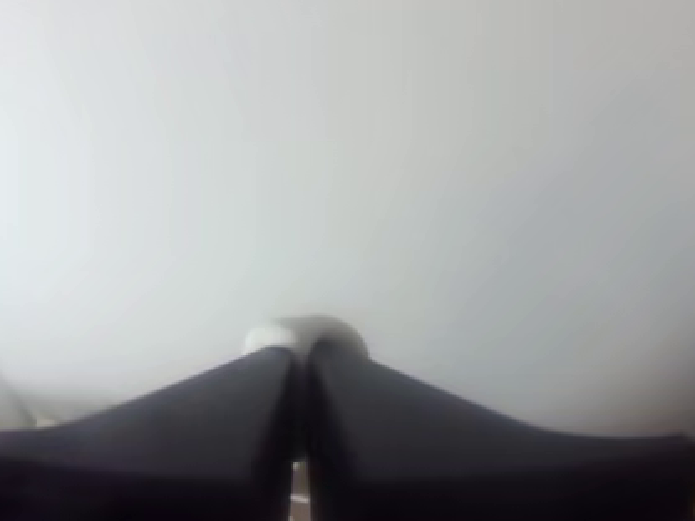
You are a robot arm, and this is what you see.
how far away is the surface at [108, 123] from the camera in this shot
586 millimetres
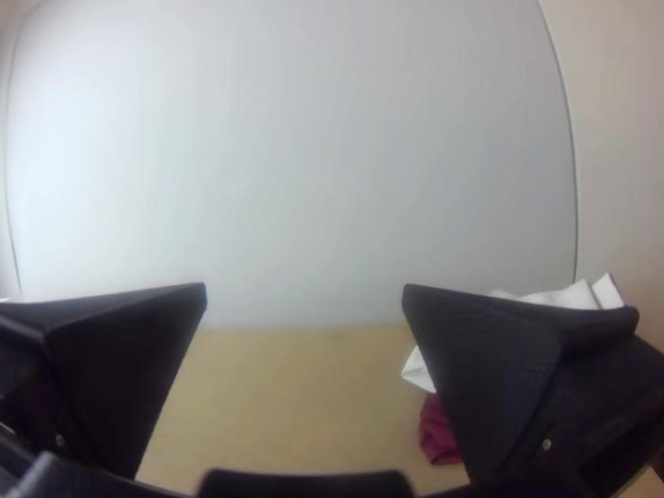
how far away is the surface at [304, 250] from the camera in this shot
655 millimetres
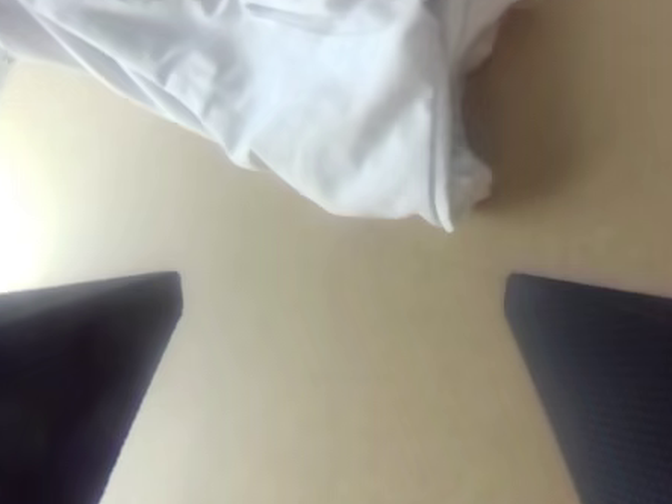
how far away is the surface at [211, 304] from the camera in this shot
411 millimetres
